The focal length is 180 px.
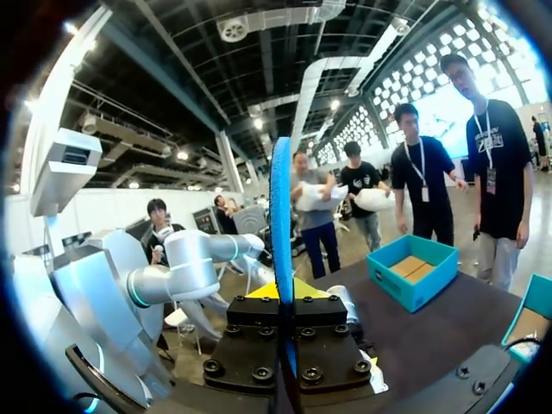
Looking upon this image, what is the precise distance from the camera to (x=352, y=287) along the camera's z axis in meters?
0.839

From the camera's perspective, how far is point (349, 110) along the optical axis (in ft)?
20.377

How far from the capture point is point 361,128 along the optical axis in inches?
239.96

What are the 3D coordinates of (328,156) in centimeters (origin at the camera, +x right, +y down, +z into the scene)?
(161.6, -225.1, 698.7)

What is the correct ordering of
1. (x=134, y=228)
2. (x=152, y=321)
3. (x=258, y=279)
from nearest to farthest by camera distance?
(x=152, y=321) < (x=258, y=279) < (x=134, y=228)

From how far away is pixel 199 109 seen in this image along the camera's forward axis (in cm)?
358.4

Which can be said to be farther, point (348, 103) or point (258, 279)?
point (348, 103)

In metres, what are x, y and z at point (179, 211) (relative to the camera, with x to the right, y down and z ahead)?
(-2.801, -0.013, 4.111)

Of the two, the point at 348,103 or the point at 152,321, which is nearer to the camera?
the point at 152,321

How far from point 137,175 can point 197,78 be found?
3.591 m

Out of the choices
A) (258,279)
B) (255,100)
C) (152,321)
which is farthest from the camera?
(255,100)

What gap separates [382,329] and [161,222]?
5.542 feet

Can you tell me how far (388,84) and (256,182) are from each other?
587.8 centimetres

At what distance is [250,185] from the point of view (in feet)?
20.850

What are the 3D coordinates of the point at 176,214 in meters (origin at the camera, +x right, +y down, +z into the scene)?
(-2.815, 0.052, 3.965)

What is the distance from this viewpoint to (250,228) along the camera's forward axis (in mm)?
3365

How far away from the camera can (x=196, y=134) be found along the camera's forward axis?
4.885 metres

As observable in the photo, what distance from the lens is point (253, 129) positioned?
605.4 cm

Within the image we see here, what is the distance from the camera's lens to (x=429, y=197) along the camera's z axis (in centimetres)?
96.7

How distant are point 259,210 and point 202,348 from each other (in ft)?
8.338

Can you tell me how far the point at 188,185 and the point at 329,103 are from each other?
236.31 inches

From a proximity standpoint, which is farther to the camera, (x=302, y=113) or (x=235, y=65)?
(x=302, y=113)

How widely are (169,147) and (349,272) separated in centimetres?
570.0
